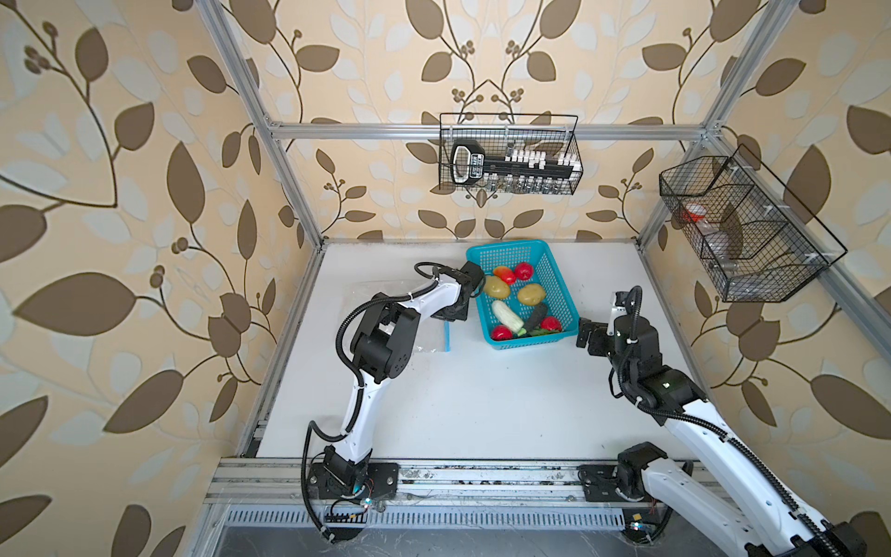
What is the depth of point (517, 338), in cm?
90.9
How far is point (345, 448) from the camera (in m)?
0.639
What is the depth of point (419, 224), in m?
1.206
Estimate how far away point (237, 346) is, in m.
0.850
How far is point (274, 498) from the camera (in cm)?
73.8
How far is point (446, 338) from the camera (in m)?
0.971
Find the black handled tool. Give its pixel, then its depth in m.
(469, 162), 0.847 m
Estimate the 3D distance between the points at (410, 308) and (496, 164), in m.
0.458
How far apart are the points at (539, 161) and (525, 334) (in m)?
0.450
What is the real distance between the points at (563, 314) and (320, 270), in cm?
79.6
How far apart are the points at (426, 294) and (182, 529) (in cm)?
67.6
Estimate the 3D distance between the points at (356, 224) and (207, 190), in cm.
50.3
